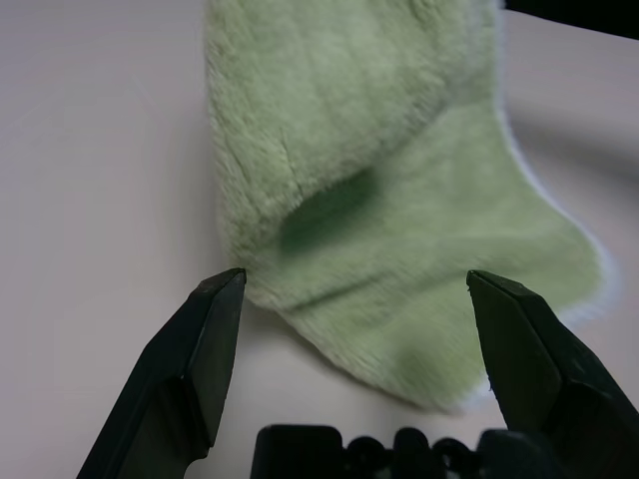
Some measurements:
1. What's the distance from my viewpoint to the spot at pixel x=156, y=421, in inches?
2.7 in
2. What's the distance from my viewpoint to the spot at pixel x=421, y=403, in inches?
6.4 in
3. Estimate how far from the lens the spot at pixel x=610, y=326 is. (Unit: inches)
7.9 in
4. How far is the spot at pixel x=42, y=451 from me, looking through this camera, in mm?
139 mm
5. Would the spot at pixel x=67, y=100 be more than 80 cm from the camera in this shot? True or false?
false
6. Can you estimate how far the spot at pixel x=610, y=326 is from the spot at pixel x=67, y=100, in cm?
40.6 cm
